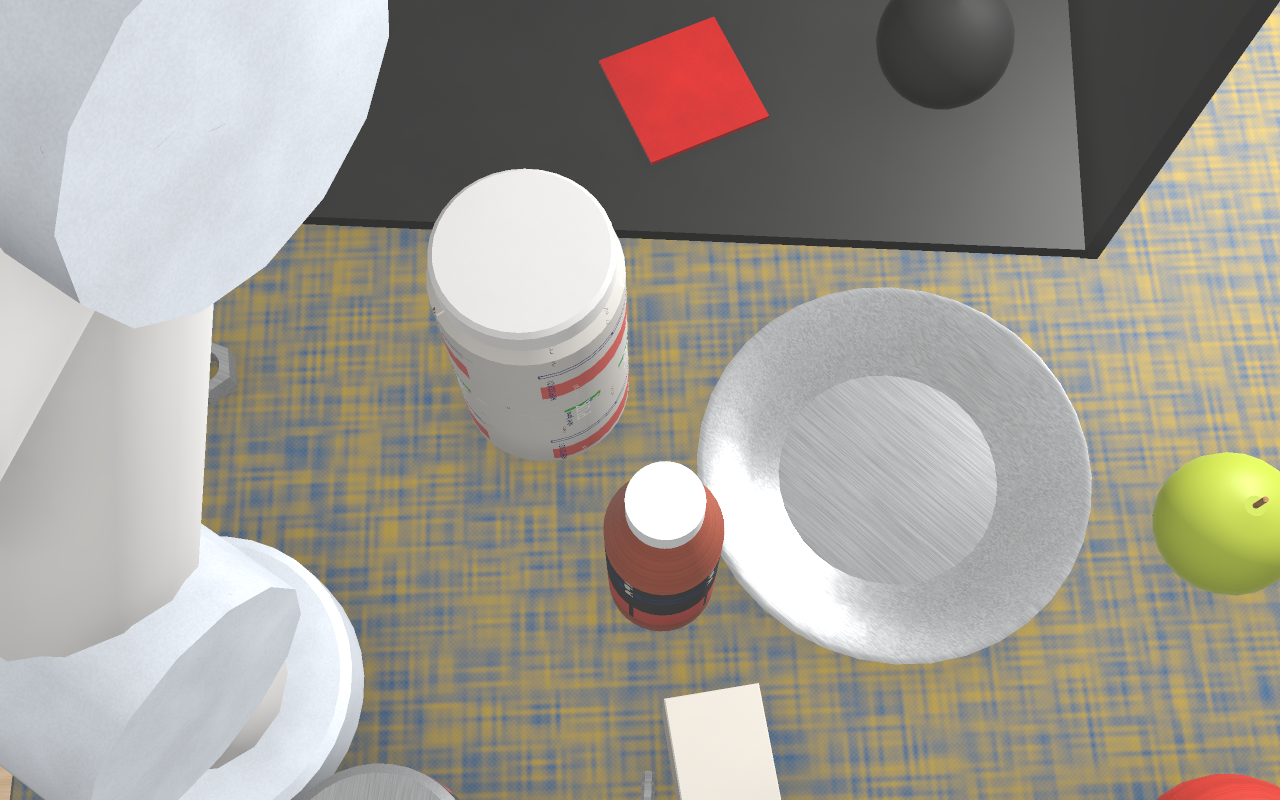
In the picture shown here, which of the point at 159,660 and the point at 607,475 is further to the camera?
the point at 607,475

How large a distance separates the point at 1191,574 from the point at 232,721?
0.400 metres

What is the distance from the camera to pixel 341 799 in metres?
0.559

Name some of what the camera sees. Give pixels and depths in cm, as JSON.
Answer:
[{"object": "tile", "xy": [683, 90], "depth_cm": 70.1}, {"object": "jar", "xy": [532, 311], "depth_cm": 51.0}]

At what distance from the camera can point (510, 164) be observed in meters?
0.690

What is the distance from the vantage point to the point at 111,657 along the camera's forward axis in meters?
0.403

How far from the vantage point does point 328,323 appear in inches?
26.37

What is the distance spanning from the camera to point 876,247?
2.236 feet

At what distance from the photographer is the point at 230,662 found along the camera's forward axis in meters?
0.443

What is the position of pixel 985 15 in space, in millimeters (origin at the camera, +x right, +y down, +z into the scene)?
(162, -181, 644)

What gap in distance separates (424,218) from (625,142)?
0.108 m

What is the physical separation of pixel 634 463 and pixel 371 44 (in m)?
0.359

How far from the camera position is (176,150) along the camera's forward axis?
10.46 inches

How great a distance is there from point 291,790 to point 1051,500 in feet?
1.164

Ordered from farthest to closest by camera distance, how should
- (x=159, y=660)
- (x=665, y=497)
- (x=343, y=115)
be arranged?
(x=665, y=497)
(x=159, y=660)
(x=343, y=115)

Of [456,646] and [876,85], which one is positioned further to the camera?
[876,85]

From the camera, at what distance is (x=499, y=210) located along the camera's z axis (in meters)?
0.524

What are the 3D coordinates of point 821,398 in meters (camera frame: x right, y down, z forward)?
(0.086, -0.001, 0.651)
